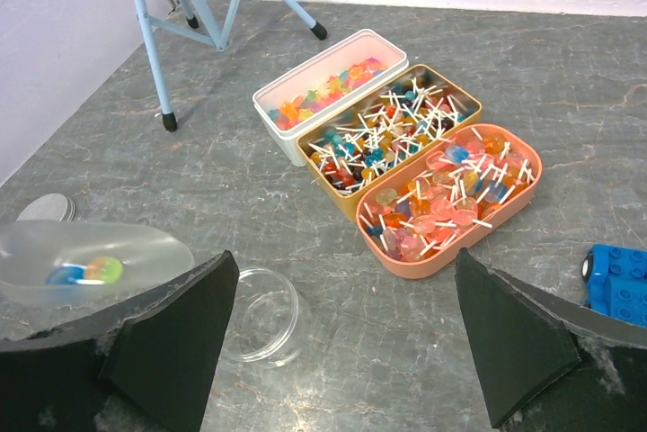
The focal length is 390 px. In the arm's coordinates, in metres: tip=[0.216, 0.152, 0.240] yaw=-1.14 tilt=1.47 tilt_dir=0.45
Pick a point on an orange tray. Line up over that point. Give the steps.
Orange tray: pixel (412, 270)
Where the gripper would land: (403, 379)
Offset right in the image ~ 0.019 m
Offset up in the image ~ 0.088 m
Image right, in the arm's axes = (cos(yaw), sin(yaw)) = (cos(-1.14), sin(-1.14)) = (0.418, -0.909)
Image up, in the arm's axes = (-sin(yaw), cos(yaw)) = (0.909, 0.418)
Move = offset right * image right + offset up * image up = 0.019 * (0.418, -0.909) + 0.088 * (0.909, 0.418) = (0.088, 0.020) m
New position = tip + move = (0.216, 0.152) + (0.088, 0.020) = (0.304, 0.172) m
Length of the move = sqrt(0.088**2 + 0.020**2) = 0.090 m
Already lined up (within 0.02 m)? 0.090 >= 0.02, so no
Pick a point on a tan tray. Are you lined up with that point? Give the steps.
Tan tray: pixel (346, 202)
Where the gripper would land: (403, 379)
Offset right in the image ~ -0.041 m
Offset up in the image ~ 0.166 m
Image right, in the arm's axes = (cos(yaw), sin(yaw)) = (cos(-1.14), sin(-1.14)) = (0.418, -0.909)
Image up, in the arm's axes = (-sin(yaw), cos(yaw)) = (0.909, 0.418)
Move = offset right * image right + offset up * image up = -0.041 * (0.418, -0.909) + 0.166 * (0.909, 0.418) = (0.134, 0.107) m
New position = tip + move = (0.216, 0.152) + (0.134, 0.107) = (0.350, 0.259) m
Length of the move = sqrt(0.134**2 + 0.107**2) = 0.171 m
Lined up (within 0.02 m)? 0.171 >= 0.02, so no
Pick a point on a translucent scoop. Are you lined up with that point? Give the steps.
Translucent scoop: pixel (26, 249)
Where the gripper would land: (403, 379)
Offset right in the image ~ -0.216 m
Offset up in the image ~ 0.051 m
Image right, in the arm's axes = (cos(yaw), sin(yaw)) = (cos(-1.14), sin(-1.14)) = (0.418, -0.909)
Image up, in the arm's axes = (-sin(yaw), cos(yaw)) = (0.909, 0.418)
Move = offset right * image right + offset up * image up = -0.216 * (0.418, -0.909) + 0.051 * (0.909, 0.418) = (-0.044, 0.218) m
New position = tip + move = (0.216, 0.152) + (-0.044, 0.218) = (0.172, 0.370) m
Length of the move = sqrt((-0.044)**2 + 0.218**2) = 0.222 m
Lined up (within 0.02 m)? 0.222 >= 0.02, so no
